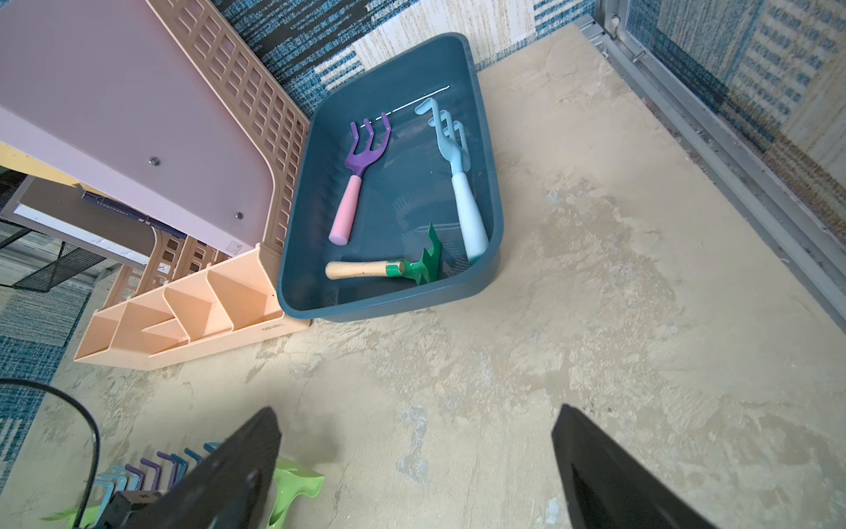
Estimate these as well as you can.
**Should the gripper head right in the camera's view if it wants to get sideways closer to the light green rake?**
no

**After a horizontal flip of this photo, the gripper would be on which side of the light green rake: right or left?**
left

**Which has less clearance from the photo's bottom edge, the wooden handle at (380, 269) or the light green rake?**
the light green rake

